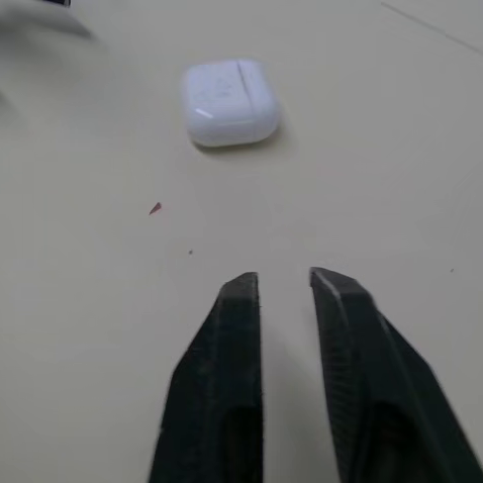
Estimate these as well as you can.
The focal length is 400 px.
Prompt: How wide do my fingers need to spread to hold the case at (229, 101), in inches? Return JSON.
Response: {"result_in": 1.7}

